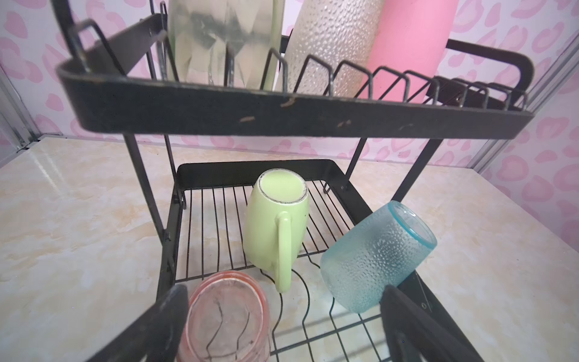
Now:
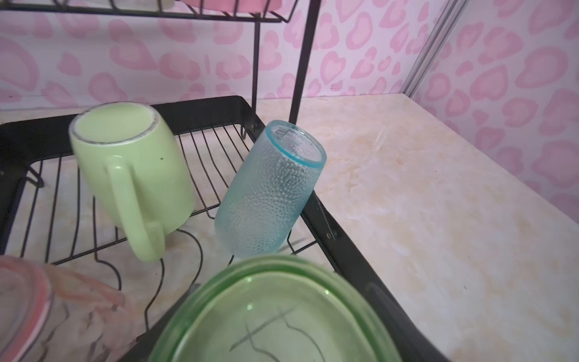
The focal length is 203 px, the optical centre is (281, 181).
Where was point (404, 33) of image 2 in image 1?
hidden
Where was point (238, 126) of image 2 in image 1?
[323, 182]
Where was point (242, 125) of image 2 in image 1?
[326, 182]
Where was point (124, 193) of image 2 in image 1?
[286, 239]
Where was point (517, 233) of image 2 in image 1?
out of view
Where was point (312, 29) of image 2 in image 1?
[435, 144]
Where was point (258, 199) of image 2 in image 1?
[375, 262]
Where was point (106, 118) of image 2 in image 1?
[276, 182]
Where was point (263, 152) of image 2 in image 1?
[385, 224]
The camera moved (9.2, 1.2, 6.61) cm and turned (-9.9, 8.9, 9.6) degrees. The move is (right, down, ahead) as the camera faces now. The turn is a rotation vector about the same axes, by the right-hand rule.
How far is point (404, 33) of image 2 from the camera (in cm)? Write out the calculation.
Same point in image 1: hidden, so can't triangulate
Depth ≈ 52.4 cm
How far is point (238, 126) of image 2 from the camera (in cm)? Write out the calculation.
Same point in image 1: (323, 182)
Lens distortion: small
Without the rotation = (323, 182) rotated by (9.9, -8.9, -9.6) degrees = (288, 143)
Shift in x = 288 - 238 = 50 px
Pixels from centre = 288 - 281 = 7 px
Depth = (focal length * move right - pixels from centre * move ahead) / shift = (203 * 9.2 - 7 * 6.61) / 50 = (1867.6 - 46.27) / 50 = 1821.33 / 50 = 36.4 cm
